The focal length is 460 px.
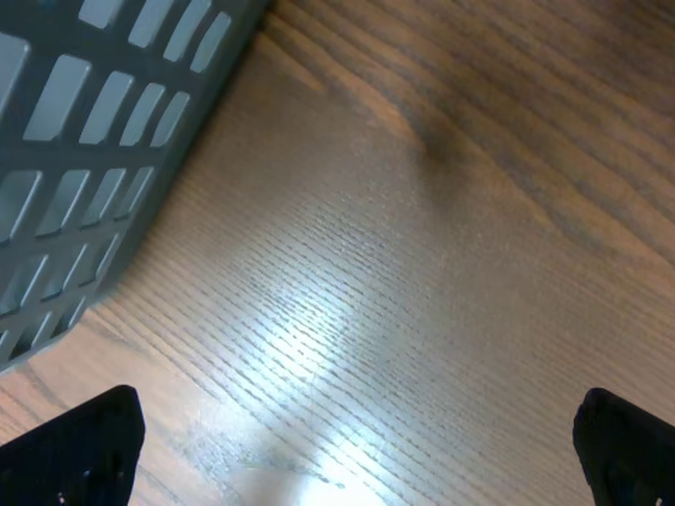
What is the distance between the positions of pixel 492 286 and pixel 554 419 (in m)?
0.077

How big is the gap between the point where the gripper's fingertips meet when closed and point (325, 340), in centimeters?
15.5

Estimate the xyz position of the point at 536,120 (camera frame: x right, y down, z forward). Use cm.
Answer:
(9.5, -6.3, 21.3)

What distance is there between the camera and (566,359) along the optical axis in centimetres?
22.5

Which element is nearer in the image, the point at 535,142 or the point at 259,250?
the point at 535,142

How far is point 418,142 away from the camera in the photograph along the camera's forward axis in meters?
0.226

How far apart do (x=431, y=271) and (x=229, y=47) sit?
0.490ft

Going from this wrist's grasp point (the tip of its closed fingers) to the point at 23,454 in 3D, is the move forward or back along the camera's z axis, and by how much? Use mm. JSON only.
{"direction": "back", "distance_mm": 27}

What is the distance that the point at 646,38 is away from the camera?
19.9cm

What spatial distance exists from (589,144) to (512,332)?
9.8 centimetres

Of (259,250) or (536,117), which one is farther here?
(259,250)

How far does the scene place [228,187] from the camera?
249 millimetres

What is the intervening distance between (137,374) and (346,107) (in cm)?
19.7

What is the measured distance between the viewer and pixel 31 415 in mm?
296

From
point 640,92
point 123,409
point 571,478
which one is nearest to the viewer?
point 123,409

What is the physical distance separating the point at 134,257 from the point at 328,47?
15.9 centimetres

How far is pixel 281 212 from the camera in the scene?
245mm

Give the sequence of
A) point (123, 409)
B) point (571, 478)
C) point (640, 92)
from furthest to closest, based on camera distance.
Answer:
point (571, 478) > point (640, 92) > point (123, 409)

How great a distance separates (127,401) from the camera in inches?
3.87

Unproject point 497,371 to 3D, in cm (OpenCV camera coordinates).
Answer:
(8.3, 6.2, 23.3)

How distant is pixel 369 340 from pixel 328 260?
4.8 cm

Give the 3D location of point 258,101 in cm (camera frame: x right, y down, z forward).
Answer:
(-4.1, -7.9, 24.0)

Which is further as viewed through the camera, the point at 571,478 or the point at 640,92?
the point at 571,478

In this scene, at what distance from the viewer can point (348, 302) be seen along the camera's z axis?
24.4 centimetres

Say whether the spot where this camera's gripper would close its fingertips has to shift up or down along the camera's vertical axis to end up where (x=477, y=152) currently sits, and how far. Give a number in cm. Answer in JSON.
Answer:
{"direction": "up", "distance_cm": 8.3}

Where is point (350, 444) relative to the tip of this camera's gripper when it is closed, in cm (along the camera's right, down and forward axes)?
(0.5, 7.3, 15.9)

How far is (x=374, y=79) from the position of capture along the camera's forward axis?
0.226 meters
